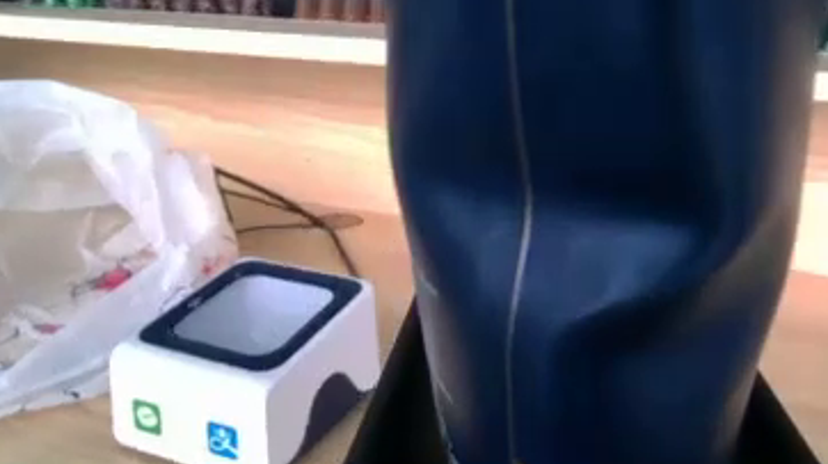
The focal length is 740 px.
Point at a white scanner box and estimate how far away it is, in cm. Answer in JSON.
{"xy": [241, 376], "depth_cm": 34.2}
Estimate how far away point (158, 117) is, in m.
0.763
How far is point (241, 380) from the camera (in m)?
0.341
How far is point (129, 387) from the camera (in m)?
0.366
